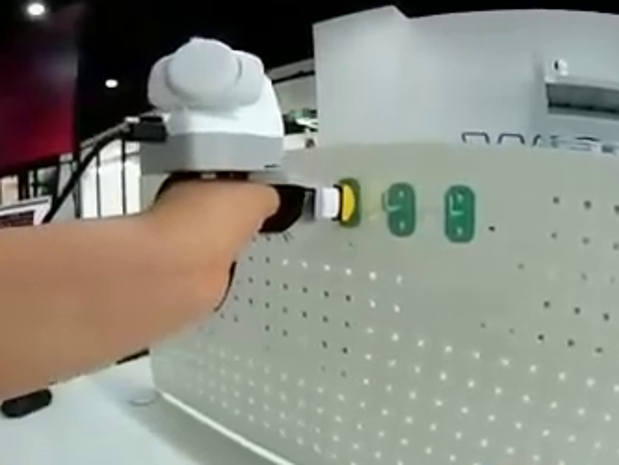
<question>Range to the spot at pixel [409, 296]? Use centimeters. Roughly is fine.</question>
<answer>approximately 33 cm</answer>
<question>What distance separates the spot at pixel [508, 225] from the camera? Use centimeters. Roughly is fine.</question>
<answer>approximately 28 cm</answer>
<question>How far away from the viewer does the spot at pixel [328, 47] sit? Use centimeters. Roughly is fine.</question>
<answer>approximately 289 cm</answer>
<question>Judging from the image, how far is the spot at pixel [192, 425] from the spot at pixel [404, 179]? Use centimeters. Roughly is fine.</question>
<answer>approximately 45 cm</answer>
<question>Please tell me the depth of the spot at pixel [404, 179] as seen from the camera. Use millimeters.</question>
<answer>approximately 325 mm</answer>
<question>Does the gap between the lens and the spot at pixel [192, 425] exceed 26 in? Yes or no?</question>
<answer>no</answer>
